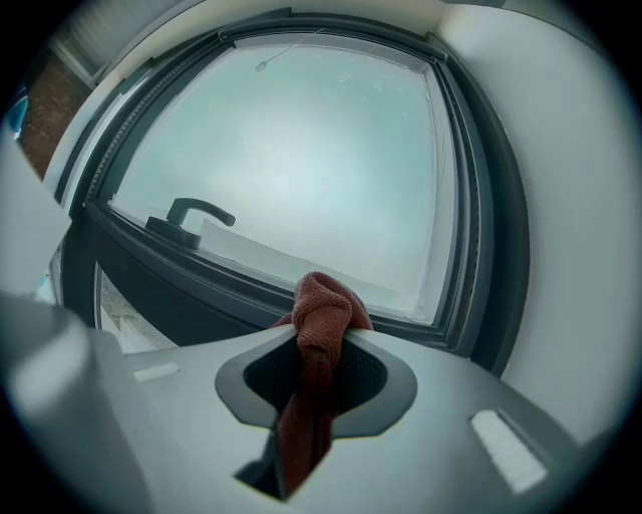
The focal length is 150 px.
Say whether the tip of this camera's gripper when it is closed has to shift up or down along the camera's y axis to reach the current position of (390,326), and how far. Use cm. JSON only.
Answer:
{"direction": "down", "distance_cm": 2.2}

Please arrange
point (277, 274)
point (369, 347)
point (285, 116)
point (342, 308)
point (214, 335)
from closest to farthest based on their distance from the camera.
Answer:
1. point (369, 347)
2. point (342, 308)
3. point (214, 335)
4. point (277, 274)
5. point (285, 116)

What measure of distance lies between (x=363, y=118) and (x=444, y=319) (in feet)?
1.151

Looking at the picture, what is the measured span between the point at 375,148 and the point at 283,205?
0.186m

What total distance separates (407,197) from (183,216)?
1.131 feet

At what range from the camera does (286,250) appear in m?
0.201

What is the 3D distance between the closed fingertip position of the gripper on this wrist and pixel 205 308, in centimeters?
10.7

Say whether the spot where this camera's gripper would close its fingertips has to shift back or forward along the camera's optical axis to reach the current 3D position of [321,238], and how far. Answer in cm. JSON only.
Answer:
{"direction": "forward", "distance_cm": 9.8}

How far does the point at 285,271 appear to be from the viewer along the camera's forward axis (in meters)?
0.198

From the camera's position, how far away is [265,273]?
0.631 feet

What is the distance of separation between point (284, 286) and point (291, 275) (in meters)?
0.038

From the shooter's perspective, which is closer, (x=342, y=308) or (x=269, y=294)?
(x=342, y=308)

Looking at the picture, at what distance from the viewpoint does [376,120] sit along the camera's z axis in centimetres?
23.0

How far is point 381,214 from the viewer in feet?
0.694

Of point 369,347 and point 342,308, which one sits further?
point 342,308

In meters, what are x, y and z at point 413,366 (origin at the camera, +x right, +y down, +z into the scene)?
(0.037, 0.047, 0.047)

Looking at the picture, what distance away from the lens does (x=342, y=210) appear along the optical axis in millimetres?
210

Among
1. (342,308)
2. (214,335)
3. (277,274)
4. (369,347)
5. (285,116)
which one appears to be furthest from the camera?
(285,116)

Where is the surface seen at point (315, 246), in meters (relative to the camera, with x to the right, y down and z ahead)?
(-0.009, -0.008, 0.203)

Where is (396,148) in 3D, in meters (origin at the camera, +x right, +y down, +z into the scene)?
(0.134, -0.187, 0.225)

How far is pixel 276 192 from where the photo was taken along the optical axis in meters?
0.208

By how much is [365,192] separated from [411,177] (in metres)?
0.095

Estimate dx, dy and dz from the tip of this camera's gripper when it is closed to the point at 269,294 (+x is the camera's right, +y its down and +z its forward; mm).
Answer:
(-42, -13, 29)

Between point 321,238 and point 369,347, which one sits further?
point 321,238

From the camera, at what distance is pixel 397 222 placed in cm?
21.1

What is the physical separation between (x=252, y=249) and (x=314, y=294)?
14.3cm

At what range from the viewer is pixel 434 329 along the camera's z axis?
0.140 meters
